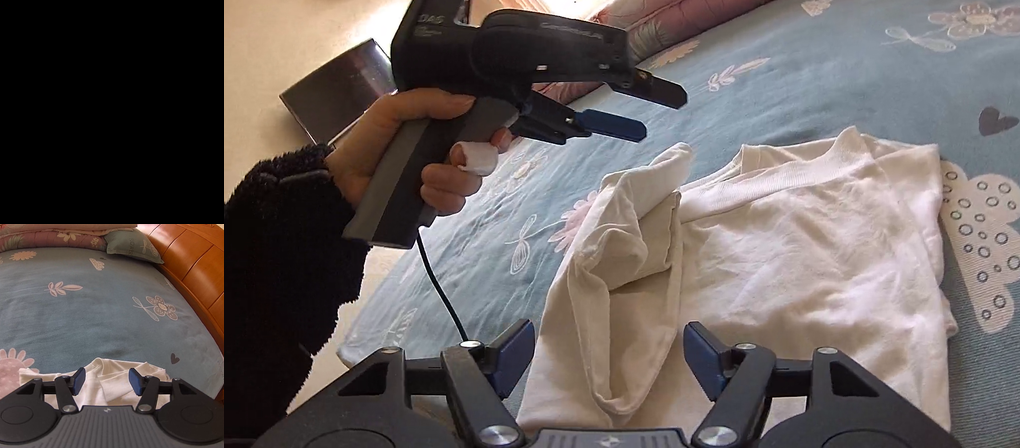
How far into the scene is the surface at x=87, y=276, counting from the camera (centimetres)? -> Its depth is about 45.4 cm.
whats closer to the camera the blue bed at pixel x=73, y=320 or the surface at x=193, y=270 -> The blue bed at pixel x=73, y=320 is closer.
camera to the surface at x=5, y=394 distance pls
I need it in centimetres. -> It's about 15.9 cm away.
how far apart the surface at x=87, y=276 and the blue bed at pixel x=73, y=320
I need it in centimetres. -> About 23.9 cm, straight-line.
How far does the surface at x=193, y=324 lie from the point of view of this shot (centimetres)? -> I'd estimate 53.7 cm.
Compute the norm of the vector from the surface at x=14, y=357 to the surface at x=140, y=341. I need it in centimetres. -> About 31.4 cm apart.
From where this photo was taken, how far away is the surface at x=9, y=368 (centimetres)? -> Somewhere near 19.0 cm.
